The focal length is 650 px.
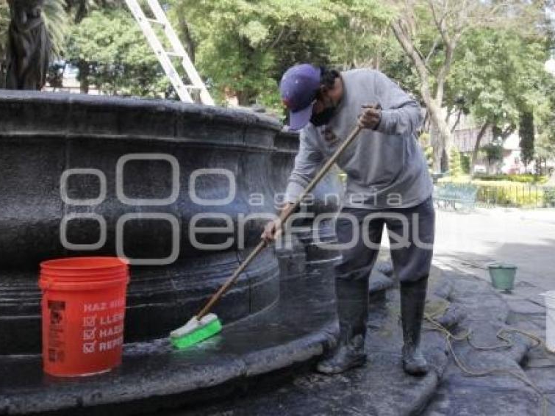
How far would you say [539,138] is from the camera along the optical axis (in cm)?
4343

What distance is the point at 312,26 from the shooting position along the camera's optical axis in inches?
882

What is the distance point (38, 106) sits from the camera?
2964mm

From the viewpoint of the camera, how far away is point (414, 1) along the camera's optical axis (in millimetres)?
25224

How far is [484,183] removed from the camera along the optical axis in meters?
23.9

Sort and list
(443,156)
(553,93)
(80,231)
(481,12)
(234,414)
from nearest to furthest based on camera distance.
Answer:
(234,414), (80,231), (481,12), (443,156), (553,93)

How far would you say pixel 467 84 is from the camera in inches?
1222

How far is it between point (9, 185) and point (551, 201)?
2089 cm

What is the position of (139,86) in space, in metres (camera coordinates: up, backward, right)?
(5.20, -27.82, -5.91)

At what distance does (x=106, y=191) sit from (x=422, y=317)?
1686 millimetres

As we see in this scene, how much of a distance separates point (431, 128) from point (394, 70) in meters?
5.42

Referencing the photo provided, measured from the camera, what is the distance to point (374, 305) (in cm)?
455

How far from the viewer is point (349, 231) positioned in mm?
3234

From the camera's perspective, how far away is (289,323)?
3.62m

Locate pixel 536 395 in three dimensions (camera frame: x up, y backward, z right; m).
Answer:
(-0.93, -3.25, 1.28)

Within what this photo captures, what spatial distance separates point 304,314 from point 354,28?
2094cm

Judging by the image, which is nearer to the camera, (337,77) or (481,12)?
(337,77)

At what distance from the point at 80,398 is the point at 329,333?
1.39 metres

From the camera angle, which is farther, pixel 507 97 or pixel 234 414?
pixel 507 97

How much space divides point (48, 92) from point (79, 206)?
1.84ft

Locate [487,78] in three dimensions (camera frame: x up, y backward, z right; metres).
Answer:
(6.08, -30.72, 9.81)

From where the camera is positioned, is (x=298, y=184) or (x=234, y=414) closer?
(x=234, y=414)

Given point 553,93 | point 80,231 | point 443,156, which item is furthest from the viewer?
point 553,93
